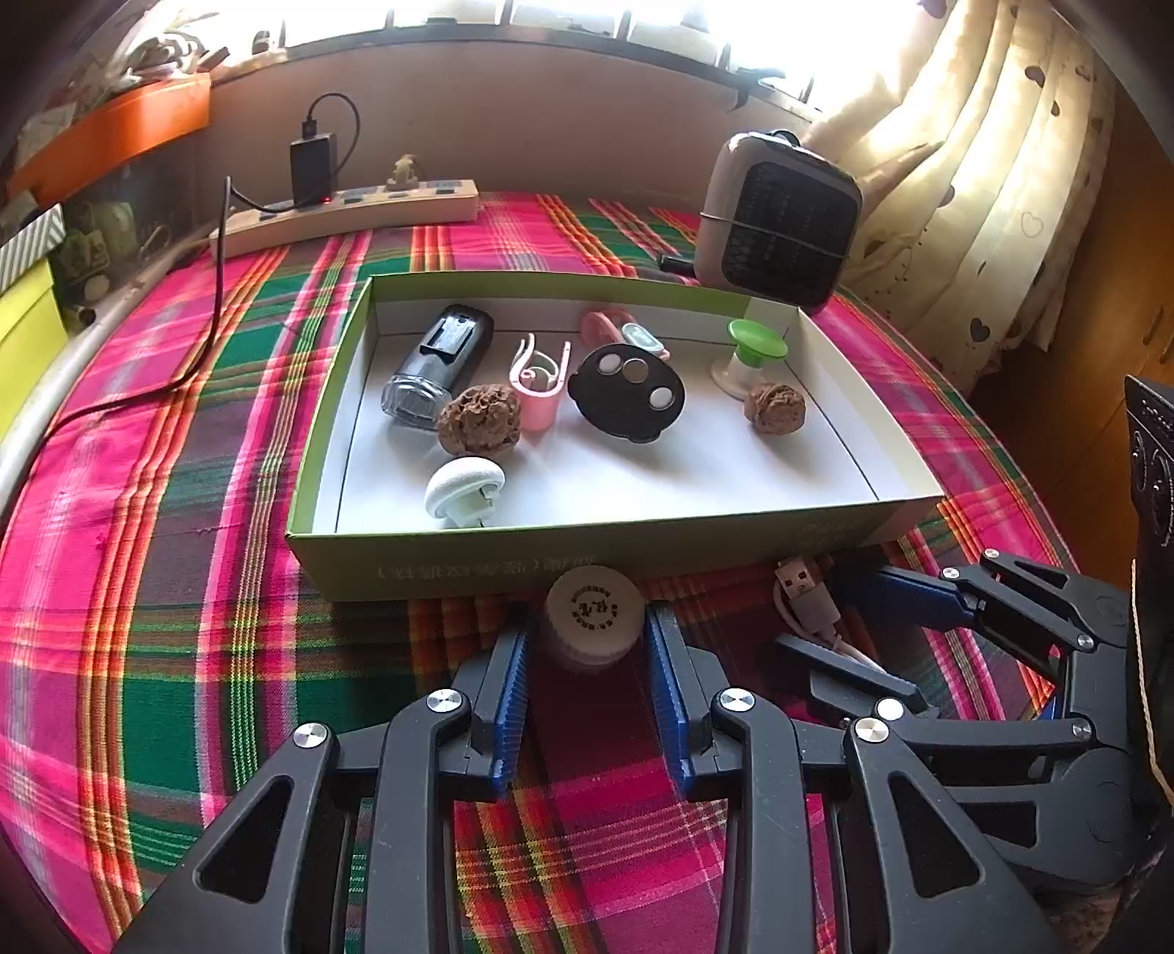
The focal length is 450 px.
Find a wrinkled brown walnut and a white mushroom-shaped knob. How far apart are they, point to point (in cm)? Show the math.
Wrinkled brown walnut: pixel (480, 420), depth ≈ 14.0 cm
White mushroom-shaped knob: pixel (464, 489), depth ≈ 12.4 cm
Gap in the image plane ≈ 2.2 cm
Depth gap = 14.0 − 12.4 = 1.6 cm
Straight-line distance = √(gap in the image plane² + depth gap²) = √(2.2² + 1.6²) = 2.7 cm
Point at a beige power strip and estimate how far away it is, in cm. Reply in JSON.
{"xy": [352, 213], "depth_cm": 28.8}
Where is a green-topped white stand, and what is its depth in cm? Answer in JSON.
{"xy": [751, 357], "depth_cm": 20.6}
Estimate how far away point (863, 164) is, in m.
0.390
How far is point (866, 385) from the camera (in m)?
0.193
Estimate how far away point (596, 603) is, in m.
0.116
